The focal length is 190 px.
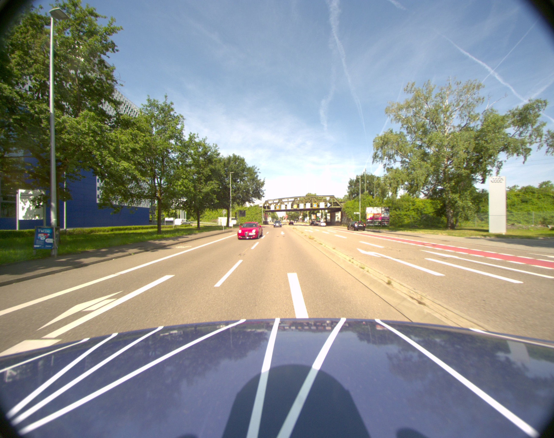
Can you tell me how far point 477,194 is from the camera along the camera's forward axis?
862 inches

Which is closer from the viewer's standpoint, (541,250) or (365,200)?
(541,250)

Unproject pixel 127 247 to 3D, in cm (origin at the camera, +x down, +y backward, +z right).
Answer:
(159, -1172, -909)

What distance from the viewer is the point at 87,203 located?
35.0m

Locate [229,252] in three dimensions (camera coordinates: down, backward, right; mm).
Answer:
(1651, -10377, -2617)

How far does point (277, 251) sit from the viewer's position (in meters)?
10.2

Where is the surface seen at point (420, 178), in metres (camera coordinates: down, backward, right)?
(-4.41, -20.31, 14.89)

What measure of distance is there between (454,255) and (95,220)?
50.5 metres

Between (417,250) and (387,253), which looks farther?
(417,250)

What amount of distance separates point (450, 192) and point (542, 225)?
10.9 meters

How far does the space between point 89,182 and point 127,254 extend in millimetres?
38196

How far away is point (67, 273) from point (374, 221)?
39623 mm

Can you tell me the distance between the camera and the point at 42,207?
1436 cm

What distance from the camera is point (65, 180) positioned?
1261 cm

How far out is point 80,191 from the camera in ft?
110

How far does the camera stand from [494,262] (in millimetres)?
7894

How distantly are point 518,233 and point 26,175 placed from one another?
3970cm

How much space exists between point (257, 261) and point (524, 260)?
11426 millimetres

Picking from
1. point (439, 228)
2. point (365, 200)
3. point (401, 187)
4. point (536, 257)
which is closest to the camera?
point (536, 257)

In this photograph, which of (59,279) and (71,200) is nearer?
(59,279)

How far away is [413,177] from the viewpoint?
21.1 meters

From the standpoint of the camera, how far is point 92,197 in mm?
35843

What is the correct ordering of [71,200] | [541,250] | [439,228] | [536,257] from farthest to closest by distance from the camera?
[439,228]
[71,200]
[541,250]
[536,257]
